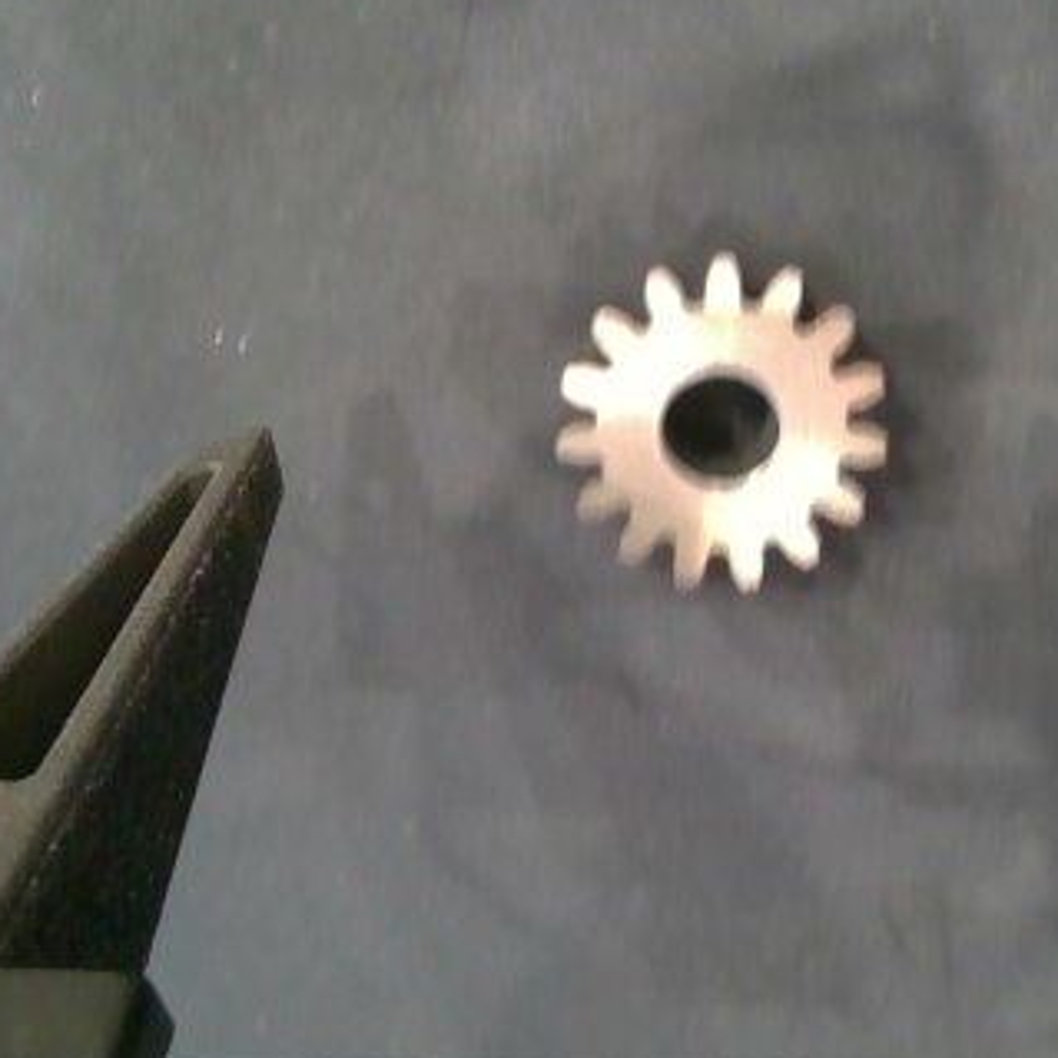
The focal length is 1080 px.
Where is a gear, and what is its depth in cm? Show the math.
Pixel: (718, 439)
Opposite edges: (715, 553), (732, 255)
Apparent size = sqrt((732 - 715)^2 + (553 - 255)^2) = 298 px
True size ≈ 3.9 cm
Distance from the camera = focal length * true size / apparent size = 1080 * 3.9 / 298 = 14.1 cm
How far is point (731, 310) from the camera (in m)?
0.139
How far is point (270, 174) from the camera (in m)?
0.155
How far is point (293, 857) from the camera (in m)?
0.188
